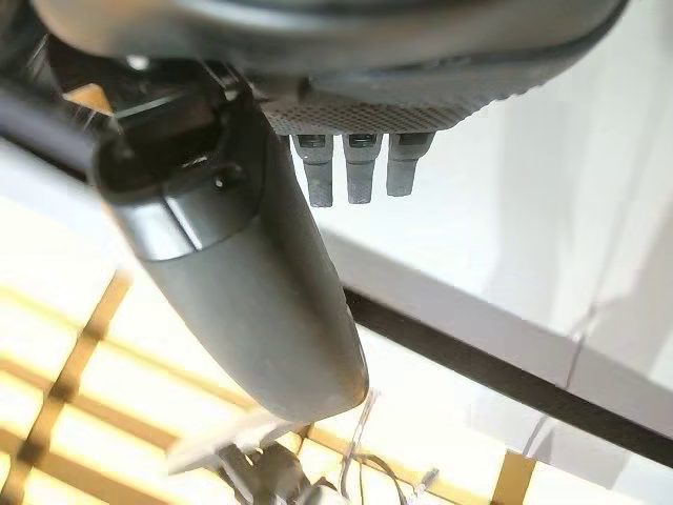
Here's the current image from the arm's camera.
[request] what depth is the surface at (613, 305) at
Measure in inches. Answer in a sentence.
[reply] The surface at (613, 305) has a depth from the camera of 12.9 in.
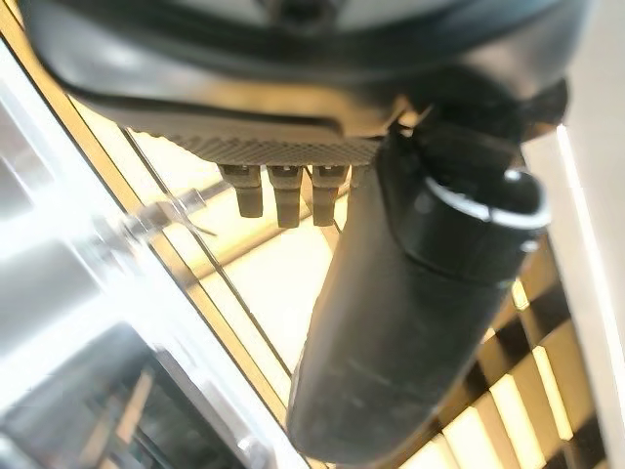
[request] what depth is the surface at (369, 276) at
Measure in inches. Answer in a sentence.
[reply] The surface at (369, 276) has a depth from the camera of 2.5 in.
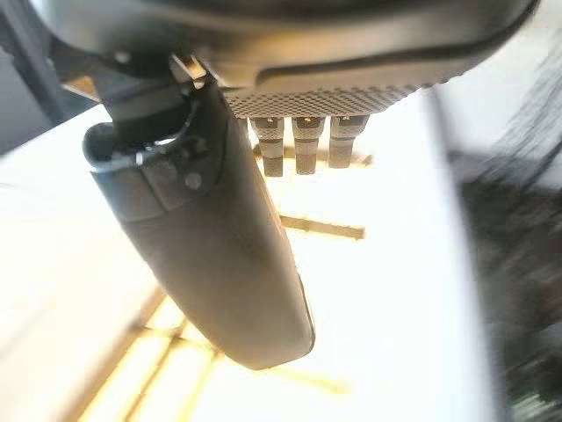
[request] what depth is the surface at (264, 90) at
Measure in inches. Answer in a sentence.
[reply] The surface at (264, 90) has a depth from the camera of 2.7 in.
